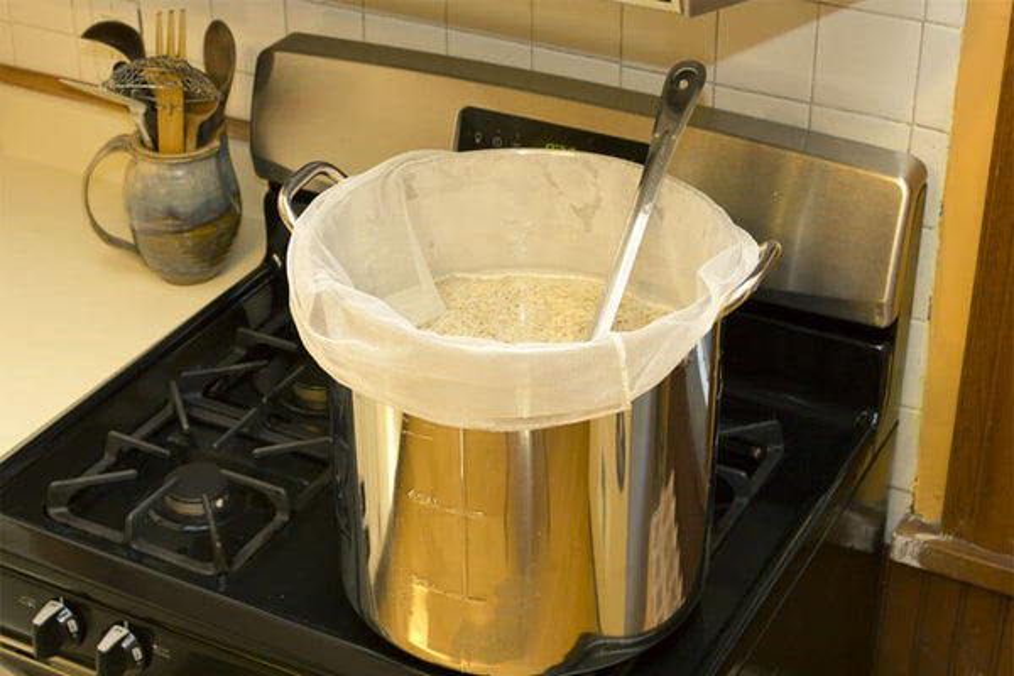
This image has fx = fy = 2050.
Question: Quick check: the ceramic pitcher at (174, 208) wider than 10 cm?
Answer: yes

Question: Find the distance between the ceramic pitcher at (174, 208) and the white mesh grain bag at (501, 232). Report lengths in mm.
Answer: Best guess: 469 mm.

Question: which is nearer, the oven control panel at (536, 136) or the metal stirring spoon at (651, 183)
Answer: the metal stirring spoon

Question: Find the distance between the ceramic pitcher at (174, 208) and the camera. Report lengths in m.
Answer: Maybe 2.242 m.

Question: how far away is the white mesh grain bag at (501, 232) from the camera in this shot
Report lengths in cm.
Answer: Roughly 194.2 cm from the viewpoint.

